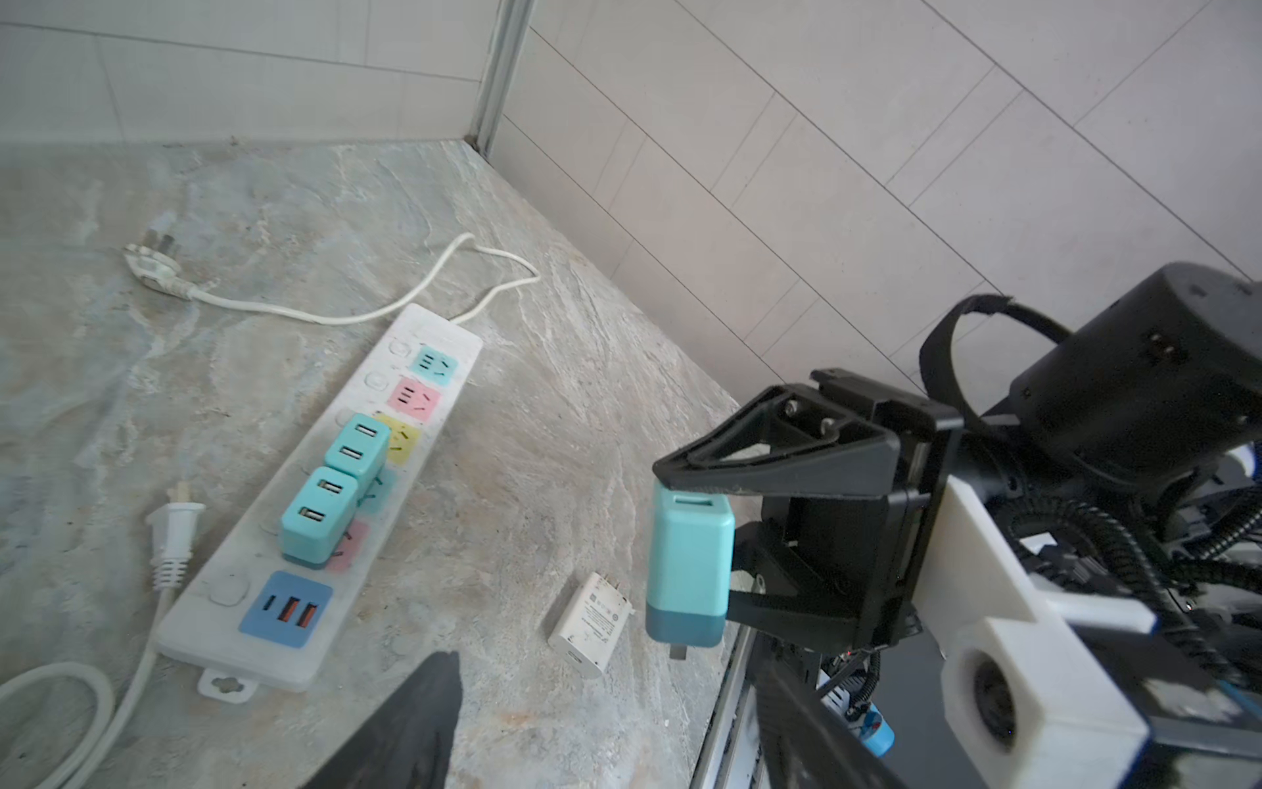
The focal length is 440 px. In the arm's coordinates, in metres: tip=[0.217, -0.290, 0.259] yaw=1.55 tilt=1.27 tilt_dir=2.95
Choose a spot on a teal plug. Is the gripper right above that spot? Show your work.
Teal plug: pixel (690, 567)
Going straight down, the gripper lands at: (412, 787)
Error right in the image ≈ 0.044 m
Error up in the image ≈ 0.040 m
Image right, in the arm's axes = (cos(yaw), sin(yaw)) = (cos(1.55), sin(1.55)) = (0.021, 1.000)
Image up, in the arm's axes = (-sin(yaw), cos(yaw)) = (-1.000, 0.021)
Move = error right × image right + error up × image up = 0.044 × (0.021, 1.000) + 0.040 × (-1.000, 0.021) = (-0.039, 0.045) m
Target = tip + move = (0.217, -0.290) + (-0.039, 0.045) = (0.178, -0.245) m
Distance to move = √((-0.039)² + 0.045²) = 0.060 m
Lined up (within 0.02 m)? 0.060 ≥ 0.02, so no
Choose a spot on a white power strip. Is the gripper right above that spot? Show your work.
White power strip: pixel (218, 615)
Going straight down, the gripper lands at: (412, 787)
Error right in the image ≈ -0.123 m
Error up in the image ≈ 0.061 m
Image right, in the arm's axes = (cos(yaw), sin(yaw)) = (cos(1.55), sin(1.55)) = (0.021, 1.000)
Image up, in the arm's axes = (-sin(yaw), cos(yaw)) = (-1.000, 0.021)
Move = error right × image right + error up × image up = -0.123 × (0.021, 1.000) + 0.061 × (-1.000, 0.021) = (-0.064, -0.122) m
Target = tip + move = (0.217, -0.290) + (-0.064, -0.122) = (0.153, -0.412) m
Distance to move = √((-0.064)² + (-0.122)²) = 0.138 m
Lined up (within 0.02 m)? 0.138 ≥ 0.02, so no
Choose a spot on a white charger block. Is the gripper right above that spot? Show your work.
White charger block: pixel (591, 621)
Going straight down, the gripper lands at: (412, 787)
Error right in the image ≈ 0.102 m
Error up in the image ≈ 0.097 m
Image right, in the arm's axes = (cos(yaw), sin(yaw)) = (cos(1.55), sin(1.55)) = (0.021, 1.000)
Image up, in the arm's axes = (-sin(yaw), cos(yaw)) = (-1.000, 0.021)
Move = error right × image right + error up × image up = 0.102 × (0.021, 1.000) + 0.097 × (-1.000, 0.021) = (-0.095, 0.104) m
Target = tip + move = (0.217, -0.290) + (-0.095, 0.104) = (0.122, -0.186) m
Distance to move = √((-0.095)² + 0.104²) = 0.141 m
Lined up (within 0.02 m)? 0.141 ≥ 0.02, so no
